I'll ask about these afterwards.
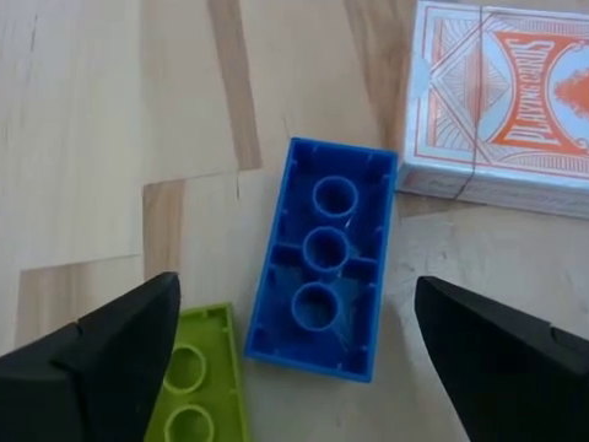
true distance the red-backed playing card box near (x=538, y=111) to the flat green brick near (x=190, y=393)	13.3 centimetres
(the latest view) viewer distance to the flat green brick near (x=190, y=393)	10.9 centimetres
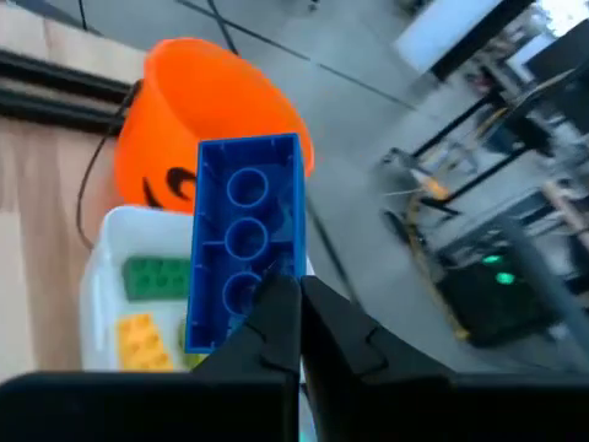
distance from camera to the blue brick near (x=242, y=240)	11.8 centimetres
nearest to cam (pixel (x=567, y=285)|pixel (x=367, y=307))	Pixel (x=367, y=307)
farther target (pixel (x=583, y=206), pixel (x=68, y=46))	Pixel (x=583, y=206)
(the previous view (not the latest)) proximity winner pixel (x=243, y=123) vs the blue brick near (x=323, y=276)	The blue brick near (x=323, y=276)
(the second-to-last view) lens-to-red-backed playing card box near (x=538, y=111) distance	12.9 centimetres
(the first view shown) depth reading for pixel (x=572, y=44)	13.7 centimetres
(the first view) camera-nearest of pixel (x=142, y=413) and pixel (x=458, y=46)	Pixel (x=142, y=413)
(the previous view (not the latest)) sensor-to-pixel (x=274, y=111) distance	15.2 centimetres
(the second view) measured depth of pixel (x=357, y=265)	227.8 centimetres
